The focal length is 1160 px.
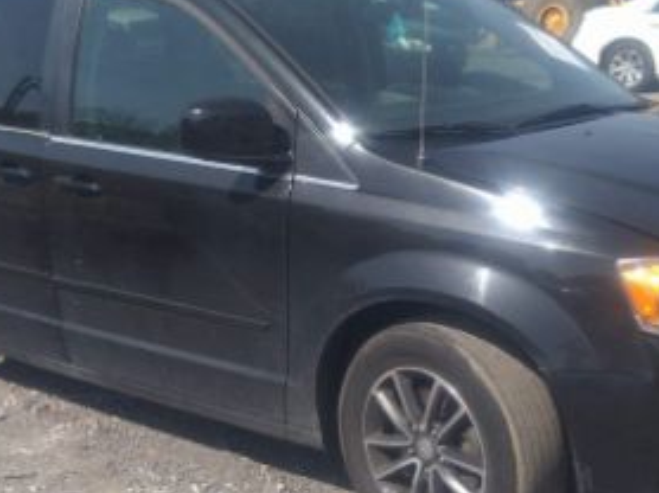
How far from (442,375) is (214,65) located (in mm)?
1362

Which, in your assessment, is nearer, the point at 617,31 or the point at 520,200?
the point at 520,200

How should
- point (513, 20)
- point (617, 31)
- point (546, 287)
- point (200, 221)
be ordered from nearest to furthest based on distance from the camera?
point (546, 287), point (200, 221), point (513, 20), point (617, 31)

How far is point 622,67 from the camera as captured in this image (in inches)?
682

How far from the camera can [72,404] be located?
5185 millimetres

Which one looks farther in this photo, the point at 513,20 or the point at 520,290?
the point at 513,20

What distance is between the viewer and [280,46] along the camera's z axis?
12.9 feet

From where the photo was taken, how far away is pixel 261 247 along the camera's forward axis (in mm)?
3815

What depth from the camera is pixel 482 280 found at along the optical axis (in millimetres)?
3320

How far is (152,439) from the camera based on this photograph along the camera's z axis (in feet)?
15.6

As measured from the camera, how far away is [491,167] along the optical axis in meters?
3.53

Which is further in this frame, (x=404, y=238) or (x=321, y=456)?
(x=321, y=456)

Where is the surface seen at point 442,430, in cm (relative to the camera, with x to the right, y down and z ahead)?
(34, 56, 350)

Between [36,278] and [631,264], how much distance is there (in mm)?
2443

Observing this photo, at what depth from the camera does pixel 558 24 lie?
2083 centimetres

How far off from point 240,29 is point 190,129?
1.57ft

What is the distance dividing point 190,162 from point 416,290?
3.33 feet

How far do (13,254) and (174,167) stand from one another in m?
1.00

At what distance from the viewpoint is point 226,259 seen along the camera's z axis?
3.92 meters

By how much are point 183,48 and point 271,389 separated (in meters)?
1.24

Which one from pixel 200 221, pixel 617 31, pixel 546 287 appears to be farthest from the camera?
pixel 617 31

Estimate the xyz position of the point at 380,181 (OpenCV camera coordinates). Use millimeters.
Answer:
(155, -198, 3560)

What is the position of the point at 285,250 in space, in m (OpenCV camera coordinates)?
(-0.14, 0.01, 3.76)
